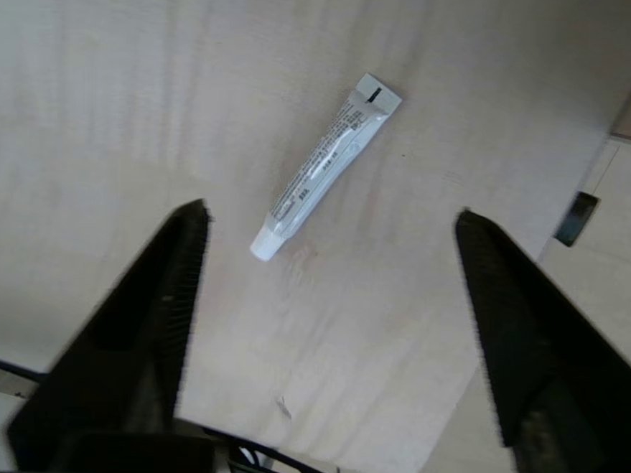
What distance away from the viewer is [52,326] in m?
0.20

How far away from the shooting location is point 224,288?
0.19m

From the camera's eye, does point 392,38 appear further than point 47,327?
No

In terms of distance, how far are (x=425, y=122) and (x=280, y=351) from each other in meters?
0.11

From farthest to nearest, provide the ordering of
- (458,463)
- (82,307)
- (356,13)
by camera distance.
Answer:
(458,463)
(82,307)
(356,13)

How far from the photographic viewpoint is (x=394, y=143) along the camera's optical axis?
16.8 centimetres

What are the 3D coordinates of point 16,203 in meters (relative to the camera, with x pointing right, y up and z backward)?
(-0.121, 0.013, -0.179)

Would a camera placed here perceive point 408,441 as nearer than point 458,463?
Yes

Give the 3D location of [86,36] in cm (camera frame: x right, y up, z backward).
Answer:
(-8.2, 7.1, -15.9)

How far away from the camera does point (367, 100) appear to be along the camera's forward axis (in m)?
0.16

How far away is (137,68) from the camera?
0.16 metres

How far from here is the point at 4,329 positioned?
195mm

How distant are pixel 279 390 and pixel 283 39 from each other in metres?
0.15

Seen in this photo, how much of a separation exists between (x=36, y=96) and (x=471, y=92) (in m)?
0.16

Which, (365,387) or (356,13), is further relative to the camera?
(365,387)

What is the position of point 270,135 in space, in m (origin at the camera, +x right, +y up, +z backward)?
(-0.017, 0.037, -0.168)

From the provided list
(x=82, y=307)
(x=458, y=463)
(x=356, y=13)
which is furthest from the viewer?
(x=458, y=463)

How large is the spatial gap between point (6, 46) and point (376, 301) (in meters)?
0.17

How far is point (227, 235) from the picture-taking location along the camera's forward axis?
18.2 cm

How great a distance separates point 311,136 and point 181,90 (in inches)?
1.97

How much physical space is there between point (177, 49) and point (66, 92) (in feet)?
0.15

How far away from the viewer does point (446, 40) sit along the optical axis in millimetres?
155

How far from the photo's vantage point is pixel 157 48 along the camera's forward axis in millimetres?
160
